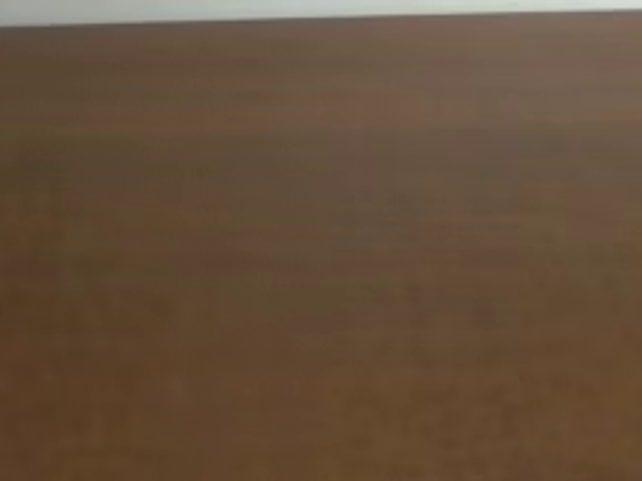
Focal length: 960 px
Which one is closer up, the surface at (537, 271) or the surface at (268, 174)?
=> the surface at (537, 271)
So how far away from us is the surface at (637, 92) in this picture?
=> approx. 53 cm
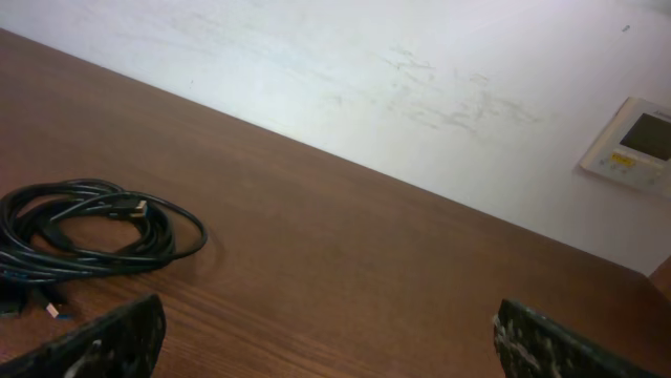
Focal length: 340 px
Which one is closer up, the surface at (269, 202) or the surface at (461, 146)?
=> the surface at (269, 202)
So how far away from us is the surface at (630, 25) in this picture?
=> approx. 47 cm
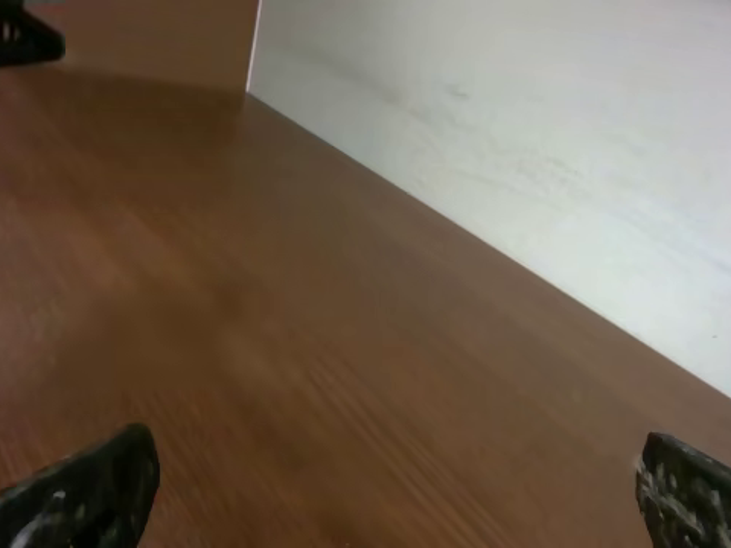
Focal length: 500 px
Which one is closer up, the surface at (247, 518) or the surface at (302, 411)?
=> the surface at (247, 518)
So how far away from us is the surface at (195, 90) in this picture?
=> approx. 98 cm
